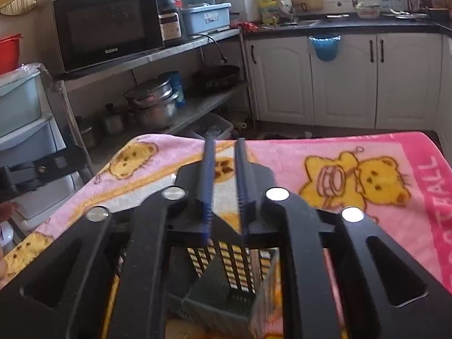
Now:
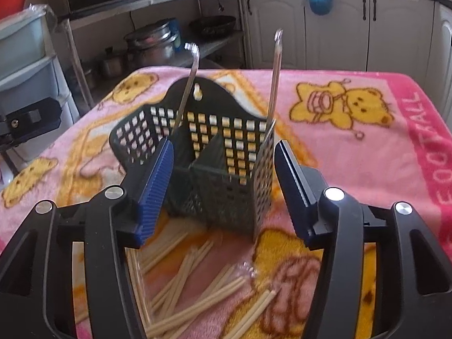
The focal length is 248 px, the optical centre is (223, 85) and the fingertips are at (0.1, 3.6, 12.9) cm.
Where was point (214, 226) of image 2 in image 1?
[213, 332]
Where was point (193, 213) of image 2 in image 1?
[190, 319]
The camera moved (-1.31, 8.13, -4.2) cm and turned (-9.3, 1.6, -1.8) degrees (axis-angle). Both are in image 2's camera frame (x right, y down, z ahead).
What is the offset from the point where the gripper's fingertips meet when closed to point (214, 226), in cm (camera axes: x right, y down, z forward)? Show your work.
Same point in image 1: (213, 332)
Lens distortion: too large to triangulate
Depth: about 25.9 cm
Right of the camera: about -1.0 cm
Down from the camera: about 16.8 cm
From the fingertips = (right, down, depth) - fingertips = (-1.0, 16.8, 25.9) - (0.1, 3.6, 12.9) = (-1.1, 13.2, 13.0) cm
Between the fingers? no
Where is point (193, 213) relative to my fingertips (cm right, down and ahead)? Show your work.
Same point in image 1: (190, 319)
Lens distortion: too large to triangulate
Depth: about 26.5 cm
Right of the camera: about -3.6 cm
Down from the camera: about 15.3 cm
From the fingertips = (right, down, depth) - fingertips = (-3.6, 15.3, 26.5) - (0.1, 3.6, 12.9) = (-3.7, 11.7, 13.6) cm
Between the fingers? no
